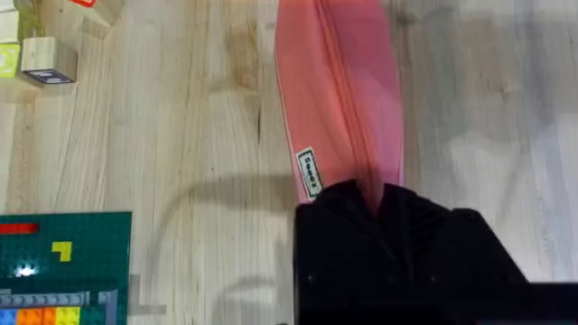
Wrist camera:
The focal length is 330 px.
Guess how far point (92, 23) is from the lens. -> About 31.6 cm
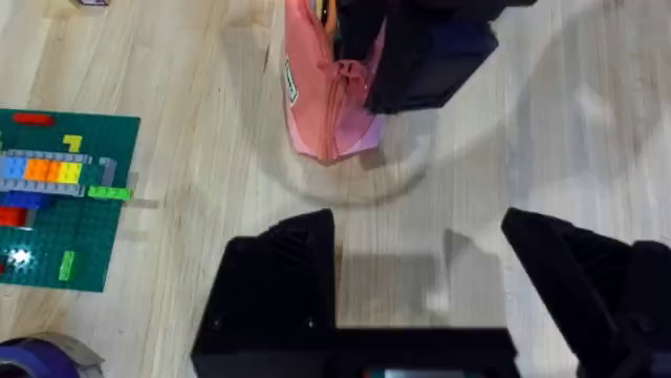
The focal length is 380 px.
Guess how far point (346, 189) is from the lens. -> About 33.9 cm
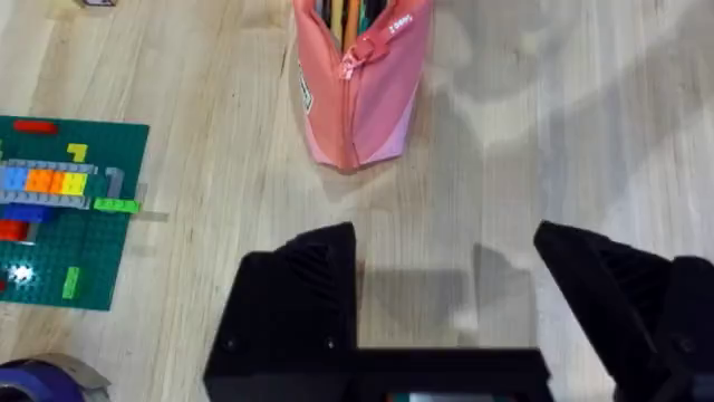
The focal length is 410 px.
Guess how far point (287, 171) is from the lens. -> About 34.8 cm
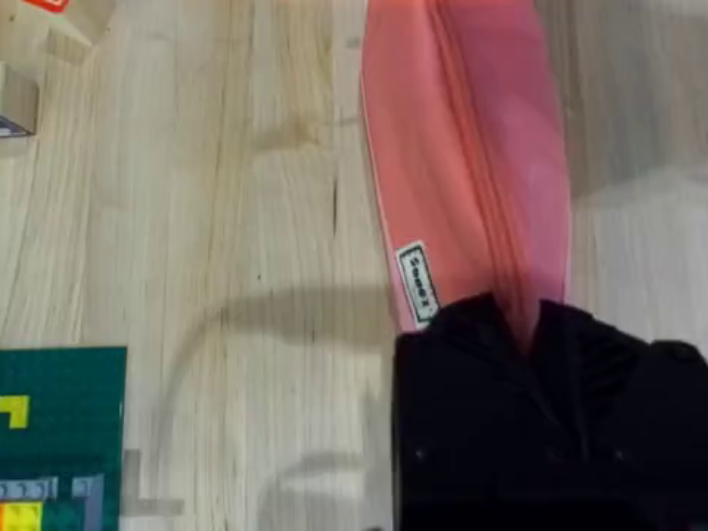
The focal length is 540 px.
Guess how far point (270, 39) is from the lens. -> About 31.2 cm
